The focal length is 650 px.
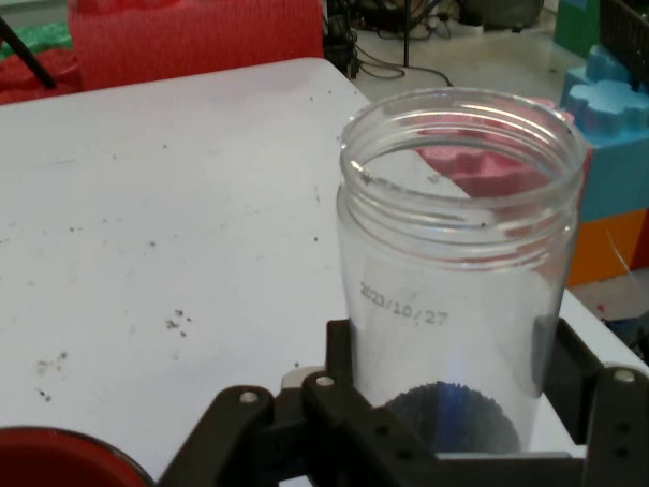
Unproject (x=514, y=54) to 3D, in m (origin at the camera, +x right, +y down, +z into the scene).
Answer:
(0.652, -0.652, 2.243)

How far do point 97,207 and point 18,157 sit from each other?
0.135 m

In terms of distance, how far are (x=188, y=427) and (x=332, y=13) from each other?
2.040m

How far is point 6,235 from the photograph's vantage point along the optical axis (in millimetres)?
487

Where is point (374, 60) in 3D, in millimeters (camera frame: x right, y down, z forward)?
(177, -645, 2287)

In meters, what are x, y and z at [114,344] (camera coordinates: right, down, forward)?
(-0.124, 0.060, 0.385)

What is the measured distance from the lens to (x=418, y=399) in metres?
0.159

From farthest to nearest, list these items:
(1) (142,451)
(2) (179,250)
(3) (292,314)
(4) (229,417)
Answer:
(2) (179,250)
(3) (292,314)
(1) (142,451)
(4) (229,417)

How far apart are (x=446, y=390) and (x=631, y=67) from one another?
1174 millimetres

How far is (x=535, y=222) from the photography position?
0.432ft

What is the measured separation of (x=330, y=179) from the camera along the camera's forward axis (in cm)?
52.9

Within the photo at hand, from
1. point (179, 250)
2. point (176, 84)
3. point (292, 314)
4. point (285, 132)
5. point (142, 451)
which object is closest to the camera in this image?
point (142, 451)

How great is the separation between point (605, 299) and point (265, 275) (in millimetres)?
980

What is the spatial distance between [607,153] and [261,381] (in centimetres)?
90.8

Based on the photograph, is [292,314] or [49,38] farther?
[49,38]

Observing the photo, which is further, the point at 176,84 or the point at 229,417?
the point at 176,84

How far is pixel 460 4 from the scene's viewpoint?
2.479 m

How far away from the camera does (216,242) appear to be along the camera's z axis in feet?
1.526

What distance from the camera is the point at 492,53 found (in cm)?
226.4

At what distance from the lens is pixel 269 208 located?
498 millimetres

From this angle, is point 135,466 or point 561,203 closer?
point 561,203

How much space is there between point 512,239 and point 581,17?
90.36 inches

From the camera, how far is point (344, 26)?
206.2cm
